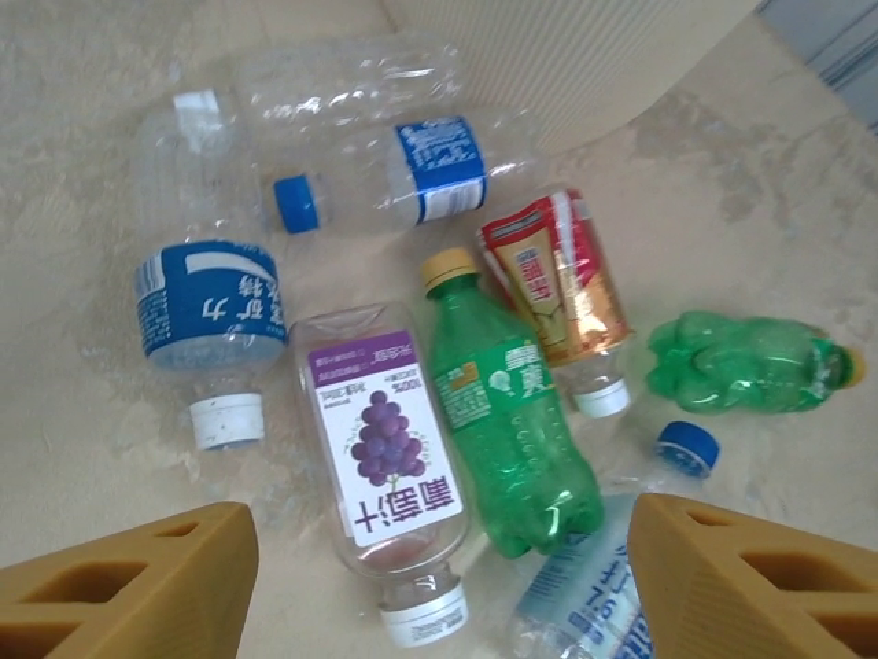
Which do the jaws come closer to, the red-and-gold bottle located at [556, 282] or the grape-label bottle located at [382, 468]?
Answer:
grape-label bottle
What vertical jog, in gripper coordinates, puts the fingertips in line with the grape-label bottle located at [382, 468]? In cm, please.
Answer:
9.8 down
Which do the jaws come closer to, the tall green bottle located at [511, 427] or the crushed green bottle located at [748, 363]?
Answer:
tall green bottle
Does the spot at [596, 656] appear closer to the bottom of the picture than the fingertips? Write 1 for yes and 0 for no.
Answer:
1
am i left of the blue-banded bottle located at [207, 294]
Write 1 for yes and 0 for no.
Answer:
0
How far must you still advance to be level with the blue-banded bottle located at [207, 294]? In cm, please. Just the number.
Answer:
14.3
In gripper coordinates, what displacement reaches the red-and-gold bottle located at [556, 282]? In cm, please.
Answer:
6.3 right, then 3.3 down, then 19.8 forward
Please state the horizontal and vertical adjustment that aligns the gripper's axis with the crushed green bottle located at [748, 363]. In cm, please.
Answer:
17.7 right, then 8.0 down
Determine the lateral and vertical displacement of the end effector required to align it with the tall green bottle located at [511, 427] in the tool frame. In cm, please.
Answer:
3.5 right, then 8.4 down
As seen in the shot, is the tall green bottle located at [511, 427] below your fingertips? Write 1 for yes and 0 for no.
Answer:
0
